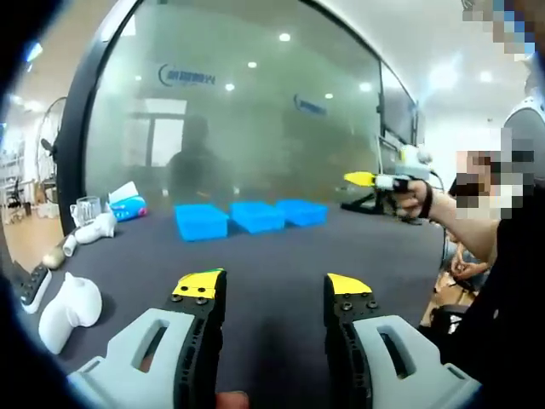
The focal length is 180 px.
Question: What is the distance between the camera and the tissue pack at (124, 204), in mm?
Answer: I'd estimate 418 millimeters.

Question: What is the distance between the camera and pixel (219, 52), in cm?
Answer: Its depth is about 58.3 centimeters.

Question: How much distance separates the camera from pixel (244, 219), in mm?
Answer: Depth: 492 millimeters.

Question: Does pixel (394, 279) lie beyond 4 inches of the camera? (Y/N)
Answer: Y

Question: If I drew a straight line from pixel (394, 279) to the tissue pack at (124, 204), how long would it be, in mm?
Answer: Approximately 733 millimeters.

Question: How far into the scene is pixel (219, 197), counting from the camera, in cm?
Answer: 68.6 centimeters, roughly.

